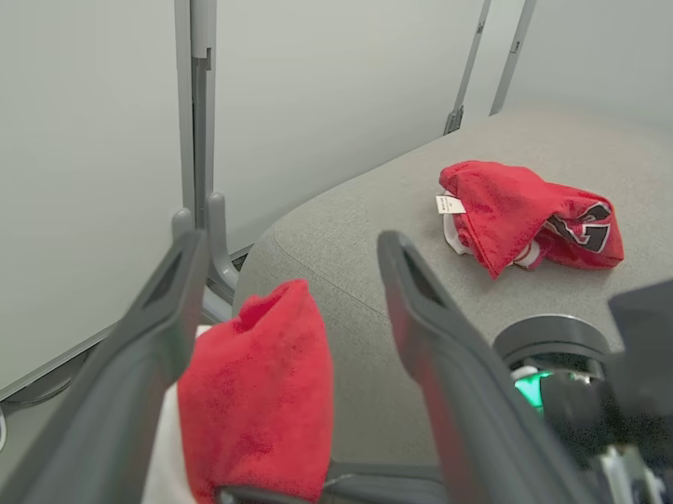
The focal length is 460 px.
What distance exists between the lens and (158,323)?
7.8cm

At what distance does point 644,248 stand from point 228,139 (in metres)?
0.626

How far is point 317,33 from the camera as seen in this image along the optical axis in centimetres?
82.7

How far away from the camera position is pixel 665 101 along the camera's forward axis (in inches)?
45.72

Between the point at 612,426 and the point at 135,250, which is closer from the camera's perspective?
the point at 612,426

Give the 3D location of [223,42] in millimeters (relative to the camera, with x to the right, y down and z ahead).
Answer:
(-173, -322, 661)

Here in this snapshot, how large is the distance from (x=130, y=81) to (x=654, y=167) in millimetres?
881

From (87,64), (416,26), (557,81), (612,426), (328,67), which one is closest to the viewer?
(612,426)

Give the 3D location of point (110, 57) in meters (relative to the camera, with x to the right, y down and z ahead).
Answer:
(-0.283, -0.244, 0.530)

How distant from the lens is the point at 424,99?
1.344 m

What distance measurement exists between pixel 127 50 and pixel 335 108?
1.708 feet

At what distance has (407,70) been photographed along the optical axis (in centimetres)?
117.0

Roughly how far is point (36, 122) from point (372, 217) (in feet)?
1.374

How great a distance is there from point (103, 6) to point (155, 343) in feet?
1.887

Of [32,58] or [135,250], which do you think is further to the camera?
[135,250]

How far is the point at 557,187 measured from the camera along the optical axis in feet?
1.578

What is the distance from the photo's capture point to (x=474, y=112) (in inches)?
62.85

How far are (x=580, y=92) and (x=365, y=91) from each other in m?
0.675

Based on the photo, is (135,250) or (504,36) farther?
(504,36)

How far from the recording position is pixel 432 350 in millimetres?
74

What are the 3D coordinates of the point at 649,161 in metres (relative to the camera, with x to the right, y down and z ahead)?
(0.578, -0.169, 0.856)

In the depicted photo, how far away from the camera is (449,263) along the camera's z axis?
511 millimetres

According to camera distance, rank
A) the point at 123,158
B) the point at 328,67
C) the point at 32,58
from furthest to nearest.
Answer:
the point at 328,67
the point at 123,158
the point at 32,58
